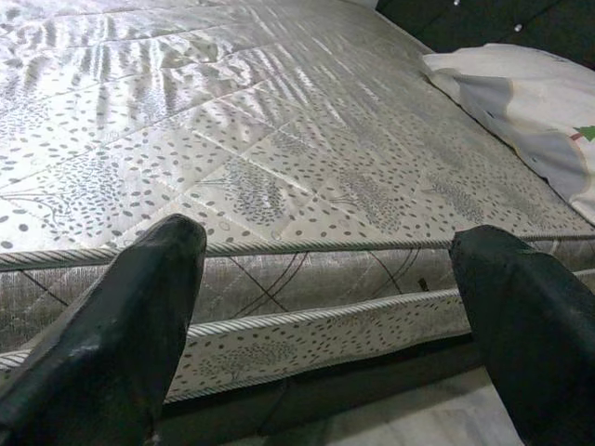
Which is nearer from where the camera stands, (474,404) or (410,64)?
(474,404)

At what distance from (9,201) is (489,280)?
33.2 centimetres

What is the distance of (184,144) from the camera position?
413 millimetres

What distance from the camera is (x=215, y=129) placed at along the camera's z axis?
1.489 ft

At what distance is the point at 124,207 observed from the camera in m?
0.32

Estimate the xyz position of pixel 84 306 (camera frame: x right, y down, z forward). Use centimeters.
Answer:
(-3.5, 1.4, 6.1)

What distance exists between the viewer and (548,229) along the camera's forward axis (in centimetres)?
56.5

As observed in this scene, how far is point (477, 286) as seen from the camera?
0.09 metres

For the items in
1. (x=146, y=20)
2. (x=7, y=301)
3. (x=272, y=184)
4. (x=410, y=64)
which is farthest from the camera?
(x=410, y=64)

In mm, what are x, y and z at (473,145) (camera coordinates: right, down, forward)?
(337, -144, 739)

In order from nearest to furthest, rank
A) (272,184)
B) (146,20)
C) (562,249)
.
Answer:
(272,184), (562,249), (146,20)

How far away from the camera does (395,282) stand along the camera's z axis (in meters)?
0.41

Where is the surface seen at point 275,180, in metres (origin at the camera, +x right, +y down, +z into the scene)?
(-0.028, -0.042, 0.415)

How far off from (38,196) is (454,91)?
35.55 inches

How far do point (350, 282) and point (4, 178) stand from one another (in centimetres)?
31.2

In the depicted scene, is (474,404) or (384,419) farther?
(474,404)

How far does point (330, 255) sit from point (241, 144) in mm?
179

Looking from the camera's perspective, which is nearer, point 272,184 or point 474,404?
point 272,184

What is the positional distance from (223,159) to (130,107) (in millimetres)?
130

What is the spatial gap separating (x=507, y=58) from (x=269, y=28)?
0.55 meters

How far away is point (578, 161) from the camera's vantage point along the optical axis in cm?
68.0

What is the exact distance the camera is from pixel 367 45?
1.09 m

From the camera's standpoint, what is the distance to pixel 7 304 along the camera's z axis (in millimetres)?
250
